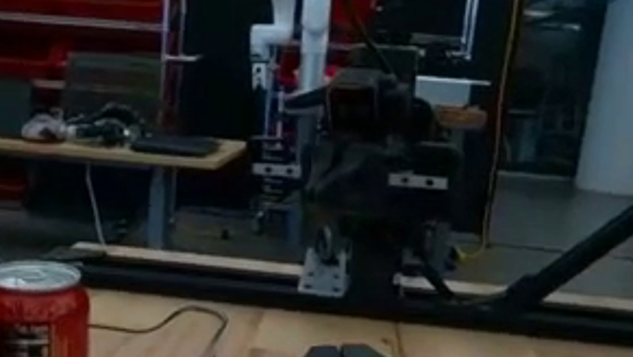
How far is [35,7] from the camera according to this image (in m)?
3.793

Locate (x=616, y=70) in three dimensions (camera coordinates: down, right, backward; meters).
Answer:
(-0.697, 1.979, -4.898)

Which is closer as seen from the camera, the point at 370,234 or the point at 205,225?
the point at 370,234

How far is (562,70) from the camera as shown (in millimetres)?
4894

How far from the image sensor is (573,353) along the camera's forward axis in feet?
2.338

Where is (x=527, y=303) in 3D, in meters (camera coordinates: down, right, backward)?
(0.134, 0.223, -0.755)

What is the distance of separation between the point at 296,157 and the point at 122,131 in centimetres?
224.9

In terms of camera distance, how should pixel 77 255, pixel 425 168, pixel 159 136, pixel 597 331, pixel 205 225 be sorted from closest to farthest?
pixel 425 168 → pixel 597 331 → pixel 77 255 → pixel 159 136 → pixel 205 225

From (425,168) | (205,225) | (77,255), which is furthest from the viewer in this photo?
(205,225)

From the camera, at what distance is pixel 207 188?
445.6 centimetres

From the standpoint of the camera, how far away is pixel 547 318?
2.488 ft

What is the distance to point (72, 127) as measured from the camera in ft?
8.981

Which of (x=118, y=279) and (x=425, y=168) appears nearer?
(x=425, y=168)

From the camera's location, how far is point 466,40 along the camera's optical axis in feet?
14.651

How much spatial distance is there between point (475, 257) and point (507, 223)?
579mm

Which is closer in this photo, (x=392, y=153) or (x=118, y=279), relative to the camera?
(x=392, y=153)

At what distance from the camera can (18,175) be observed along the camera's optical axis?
3.615m

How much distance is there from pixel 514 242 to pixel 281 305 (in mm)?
4110

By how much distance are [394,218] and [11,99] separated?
2.598 metres

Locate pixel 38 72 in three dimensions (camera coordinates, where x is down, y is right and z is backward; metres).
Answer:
(-0.548, -1.460, -3.671)

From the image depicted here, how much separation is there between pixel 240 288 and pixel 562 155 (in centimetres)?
452.4

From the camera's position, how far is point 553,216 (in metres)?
4.828

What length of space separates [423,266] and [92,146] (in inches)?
83.39
